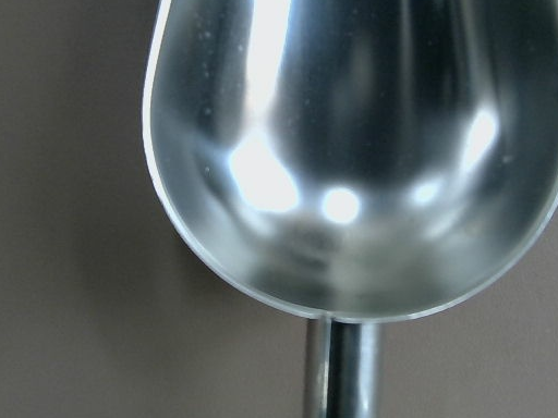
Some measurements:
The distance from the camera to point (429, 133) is 14.1 centimeters.
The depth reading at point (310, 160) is 14.3 centimeters.
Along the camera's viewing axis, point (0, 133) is 16.1 centimeters out.
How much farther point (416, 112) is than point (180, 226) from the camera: 2.3 centimeters.
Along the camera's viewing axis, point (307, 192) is 14.2 centimeters out.
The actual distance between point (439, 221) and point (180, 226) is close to 6.9 centimeters.
